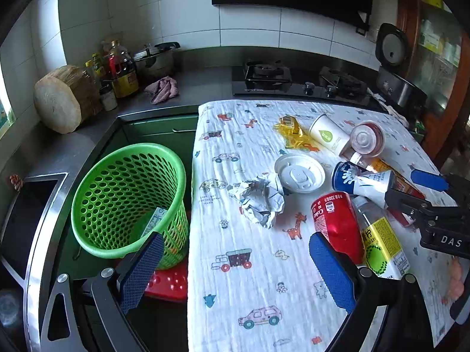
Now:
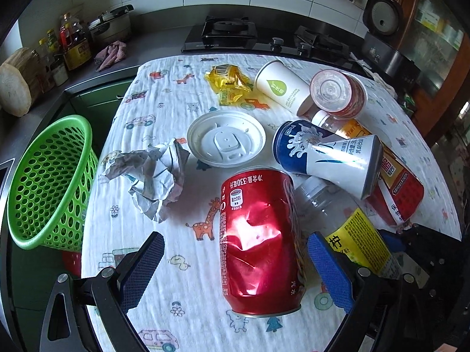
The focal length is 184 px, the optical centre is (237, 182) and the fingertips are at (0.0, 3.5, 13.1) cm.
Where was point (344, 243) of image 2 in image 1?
[373, 234]
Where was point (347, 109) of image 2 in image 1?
[373, 151]
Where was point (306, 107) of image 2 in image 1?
[344, 149]
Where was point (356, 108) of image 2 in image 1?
[379, 148]
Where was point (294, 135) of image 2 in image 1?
[346, 170]
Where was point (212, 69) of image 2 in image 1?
[280, 120]
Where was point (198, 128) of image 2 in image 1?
[278, 166]
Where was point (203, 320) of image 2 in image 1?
[299, 292]
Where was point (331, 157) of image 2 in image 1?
[368, 183]
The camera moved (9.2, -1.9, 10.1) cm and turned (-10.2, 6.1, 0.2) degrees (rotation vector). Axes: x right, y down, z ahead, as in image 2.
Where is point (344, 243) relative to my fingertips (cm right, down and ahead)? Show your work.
Same point in image 1: (373, 234)
Lens distortion: too large to triangulate
Estimated depth ≈ 12.5 cm
Right of the camera ≈ 8.8 cm
Down from the camera ≈ 5.0 cm
Offset = (right, down, depth) − fingertips = (8.8, 5.0, 12.5) − (0.0, 3.5, 13.1) = (8.8, 1.5, -0.6) cm
Between the fingers? no
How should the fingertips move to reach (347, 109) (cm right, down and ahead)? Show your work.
Same point in image 1: (373, 151)
Lens distortion: too large to triangulate
Estimated depth ≈ 18.4 cm
Right of the camera ≈ 13.6 cm
Down from the camera ≈ -9.0 cm
Offset = (right, down, depth) − fingertips = (13.6, -9.0, 18.4) − (0.0, 3.5, 13.1) = (13.6, -12.5, 5.3) cm
Between the fingers? no
